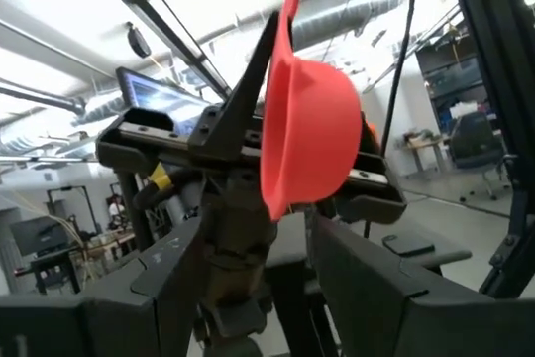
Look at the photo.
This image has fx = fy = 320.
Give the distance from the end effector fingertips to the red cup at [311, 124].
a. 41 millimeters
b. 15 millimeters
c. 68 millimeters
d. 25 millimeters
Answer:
a.
